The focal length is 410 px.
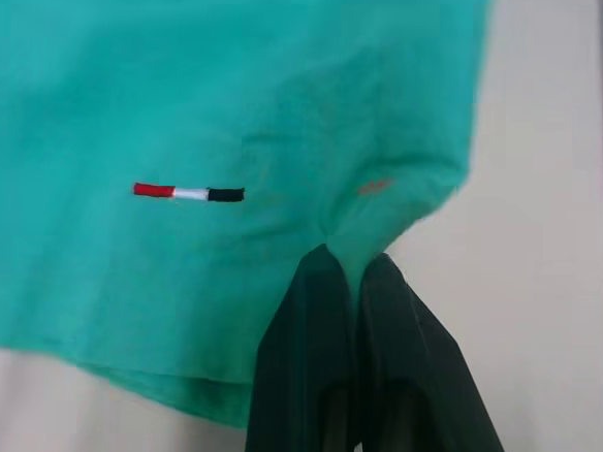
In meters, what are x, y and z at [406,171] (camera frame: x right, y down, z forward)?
(0.025, -0.013, 0.096)

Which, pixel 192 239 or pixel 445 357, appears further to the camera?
pixel 192 239

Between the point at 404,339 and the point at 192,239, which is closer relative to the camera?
the point at 404,339

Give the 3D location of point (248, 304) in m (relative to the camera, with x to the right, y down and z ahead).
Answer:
(-0.013, 0.020, 0.101)

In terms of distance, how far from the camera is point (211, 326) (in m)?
0.103

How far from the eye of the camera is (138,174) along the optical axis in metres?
0.119

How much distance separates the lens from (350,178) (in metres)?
0.100

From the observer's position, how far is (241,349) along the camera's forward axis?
98 mm

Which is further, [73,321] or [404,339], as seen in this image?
[73,321]

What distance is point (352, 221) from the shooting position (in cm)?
9.1

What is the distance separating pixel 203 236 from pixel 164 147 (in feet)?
0.104

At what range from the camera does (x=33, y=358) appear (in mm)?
111

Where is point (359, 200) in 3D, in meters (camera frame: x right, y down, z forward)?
(0.014, -0.006, 0.095)

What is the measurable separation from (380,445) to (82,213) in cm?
10.2

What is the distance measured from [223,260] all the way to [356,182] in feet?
0.131

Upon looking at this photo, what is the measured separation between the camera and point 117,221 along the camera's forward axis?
116 millimetres

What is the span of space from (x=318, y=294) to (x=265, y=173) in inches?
2.00

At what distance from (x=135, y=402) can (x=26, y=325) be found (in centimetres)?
4.0

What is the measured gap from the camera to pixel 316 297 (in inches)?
2.70

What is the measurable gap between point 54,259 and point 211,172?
0.051 meters

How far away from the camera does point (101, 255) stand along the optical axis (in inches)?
4.49
